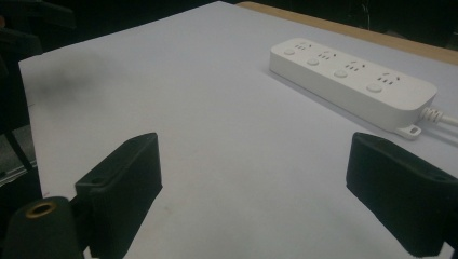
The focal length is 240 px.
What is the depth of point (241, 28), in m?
0.496
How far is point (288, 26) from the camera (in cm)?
48.3
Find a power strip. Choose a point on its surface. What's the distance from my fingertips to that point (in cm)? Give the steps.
Where the fingertips would meet: at (247, 143), depth: about 11.2 cm
Power strip: at (384, 95), depth: about 24.1 cm
Forward = object depth - fingertip depth = 24.1 - 11.2 = 12.9 cm
Right of the fingertips: about 15.2 cm
Down from the fingertips: about -4.1 cm
Distance = sqrt(forward^2 + right^2 + down^2) = sqrt(12.9^2 + 15.2^2 + (-4.1)^2) = 20.4 cm
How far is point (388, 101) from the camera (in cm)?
23.3
